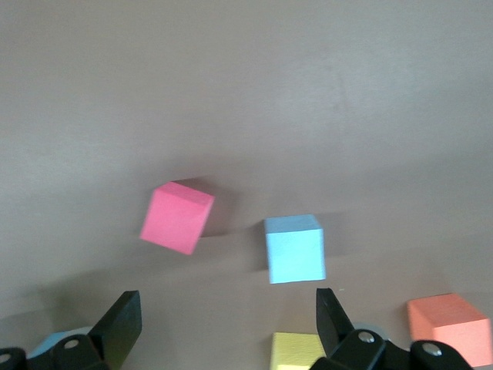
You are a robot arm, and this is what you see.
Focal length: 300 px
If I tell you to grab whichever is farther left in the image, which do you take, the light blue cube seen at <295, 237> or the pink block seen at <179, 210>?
the pink block
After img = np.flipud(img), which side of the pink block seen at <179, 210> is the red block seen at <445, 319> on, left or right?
right
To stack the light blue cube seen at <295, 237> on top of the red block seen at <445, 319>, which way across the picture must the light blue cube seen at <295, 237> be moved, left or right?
right
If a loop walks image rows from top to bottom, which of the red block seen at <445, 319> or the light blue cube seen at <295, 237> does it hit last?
the red block
